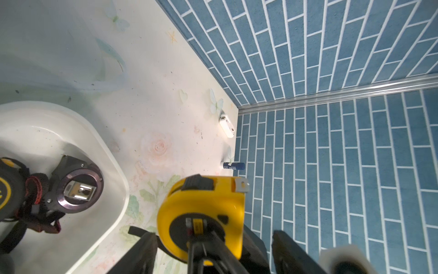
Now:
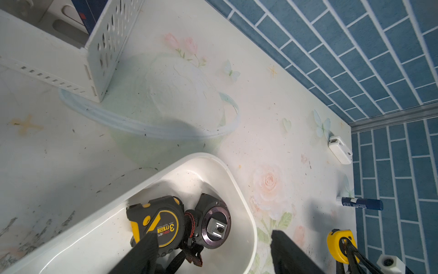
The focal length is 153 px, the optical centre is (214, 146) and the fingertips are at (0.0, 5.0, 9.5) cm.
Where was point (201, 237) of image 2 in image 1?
[56, 202]
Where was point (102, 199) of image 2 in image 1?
out of view
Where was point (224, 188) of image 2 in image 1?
[93, 149]
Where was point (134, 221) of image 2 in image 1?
out of view
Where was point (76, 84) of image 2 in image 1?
out of view
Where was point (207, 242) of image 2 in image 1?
[66, 206]
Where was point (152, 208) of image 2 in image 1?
out of view
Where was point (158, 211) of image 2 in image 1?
out of view
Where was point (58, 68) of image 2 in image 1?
out of view
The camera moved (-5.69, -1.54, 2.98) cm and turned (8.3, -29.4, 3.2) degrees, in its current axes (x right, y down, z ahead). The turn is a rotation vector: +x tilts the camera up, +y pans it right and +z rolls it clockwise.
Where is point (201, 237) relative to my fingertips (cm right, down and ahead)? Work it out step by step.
Same point in image 1: (56, 202)
Lens distortion: small
Corrected for the turn = (56, 202) rotated by (-8.3, 29.4, -3.2) degrees = (167, 214)
Parallax in x = 167 − 201 = -34 px
Pixels from centre = 167 − 214 = -47 px
Depth = (focal length × move right − pixels from centre × move ahead) ÷ parallax = (153 × (-5.69) − (-47) × 2.98) ÷ (-34) = (-870.57 − (-140.06)) ÷ (-34) = -730.51 ÷ (-34) = 21.5 cm
Right of the camera ≈ -1.7 cm
Down from the camera ≈ 11.8 cm
Offset = (right, down, depth) − fingertips = (-1.7, 11.8, 21.5) − (0.0, 5.0, 9.5) = (-1.7, 6.8, 12.0) cm
Is that point where the fingertips would close? no
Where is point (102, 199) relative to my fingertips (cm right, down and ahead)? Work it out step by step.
Same point in image 1: out of view, so can't triangulate
Depth ≈ 18.7 cm
Right of the camera ≈ -13.6 cm
Down from the camera ≈ 6.0 cm
Offset = (right, down, depth) − fingertips = (-13.6, 6.0, 18.7) − (0.0, 5.0, 9.5) = (-13.6, 1.0, 9.2) cm
Is that point where the fingertips would close? no
